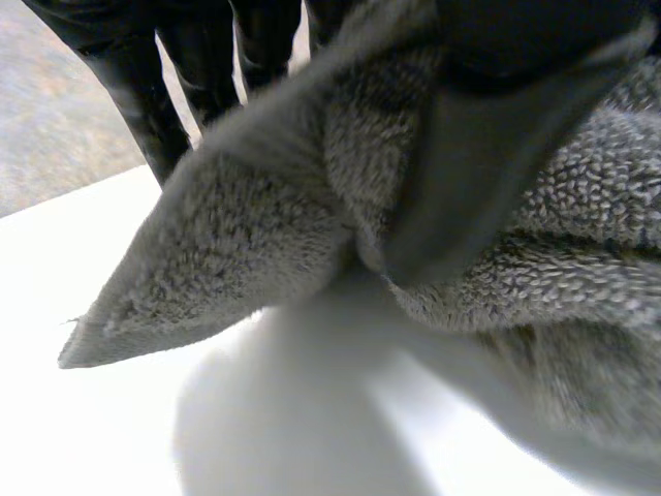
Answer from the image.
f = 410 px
In camera coordinates, pixel x=32, y=28 has a depth of 536 mm.
Along the camera's viewing axis, pixel x=45, y=28 is 542 mm out.
The estimated depth of pixel x=39, y=262 from the camera is 358 mm.
Along the camera's viewing axis, pixel x=38, y=255 is 378 mm out.
